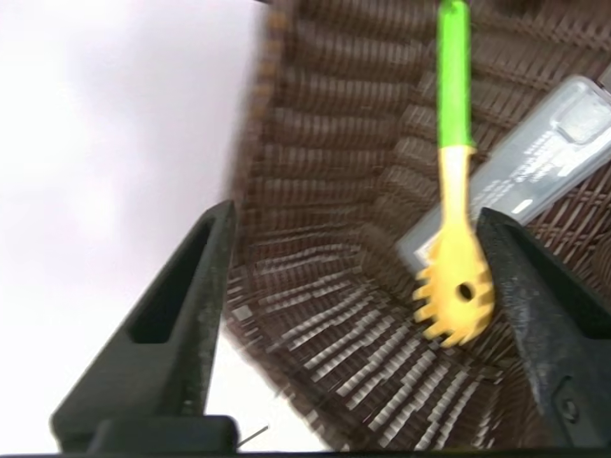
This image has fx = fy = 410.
1. Where along the depth axis is the surface at (326, 167), counting from the camera (inches)? A rough figure will do. Tell me briefly.
9 in or so.
2. Where along the depth axis is the surface at (361, 240), counting from the camera (inches)? A rough figure will do. Tell me briefly.
11 in or so.
3. Where along the depth axis is the surface at (32, 148), counting from the camera (inches)? A rough figure will do. Tell me briefly.
8 in or so.
4. Where along the depth axis is the surface at (431, 78), counting from the camera (inches)? A rough figure will do. Tell me briefly.
9 in or so.
5. Where along the depth axis is the surface at (552, 104), counting from the camera (inches)? A rough figure will do. Tell me briefly.
7 in or so.
